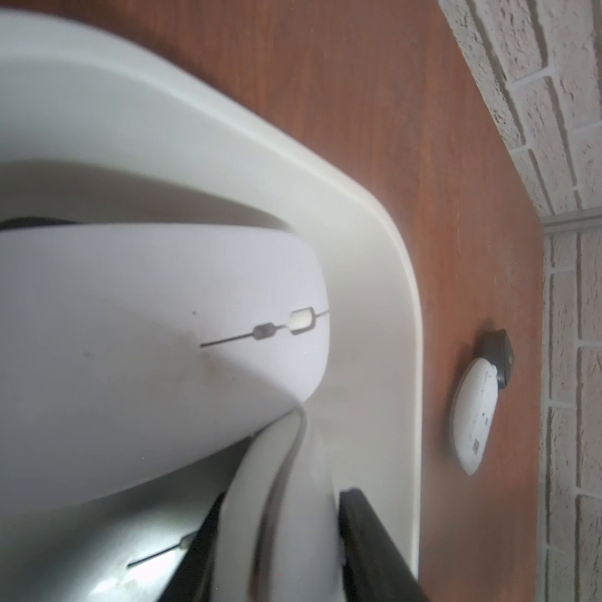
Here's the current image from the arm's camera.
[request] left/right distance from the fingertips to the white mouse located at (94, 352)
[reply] Estimate: 4.0 centimetres to the left.
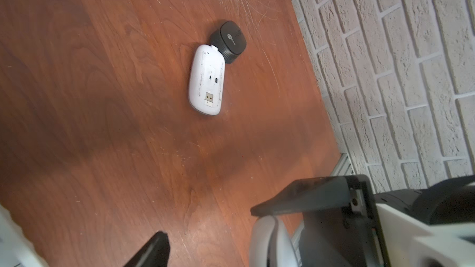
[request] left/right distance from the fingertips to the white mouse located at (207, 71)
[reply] Estimate: 4.6 centimetres to the left.
